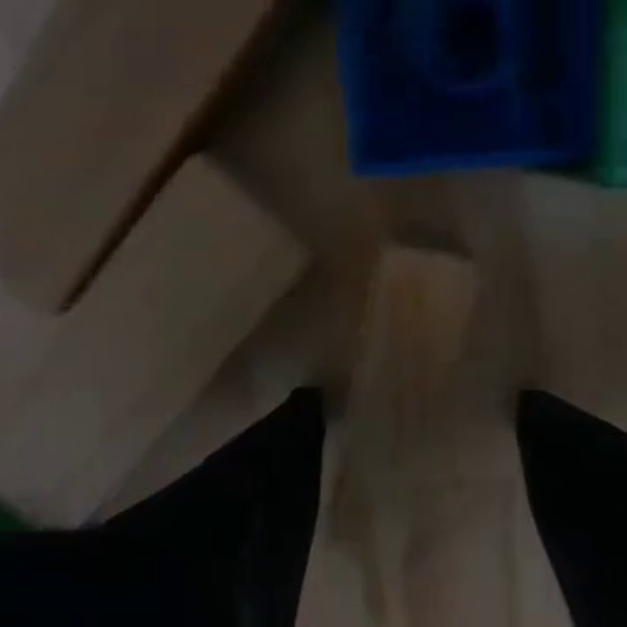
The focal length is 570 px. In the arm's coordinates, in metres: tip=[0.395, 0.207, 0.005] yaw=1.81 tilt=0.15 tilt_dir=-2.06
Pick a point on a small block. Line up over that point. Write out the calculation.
Small block: pixel (424, 401)
Where the gripper would land: (434, 416)
Offset right in the image ≈ -0.002 m
Offset up in the image ≈ 0.003 m
Image right, in the arm's axes = (cos(yaw), sin(yaw)) = (cos(1.81), sin(1.81)) = (-0.237, 0.972)
Image up, in the arm's axes = (-sin(yaw), cos(yaw)) = (-0.972, -0.237)
Move = offset right × image right + offset up × image up = -0.002 × (-0.237, 0.972) + 0.003 × (-0.972, -0.237) = (-0.002, -0.003) m
Goal = tip + move = (0.395, 0.207) + (-0.002, -0.003) = (0.393, 0.204) m
Length of the move = √((-0.002)² + (-0.003)²) = 0.004 m
Lined up before moving (within 0.02 m)? 0.004 < 0.02, so yes
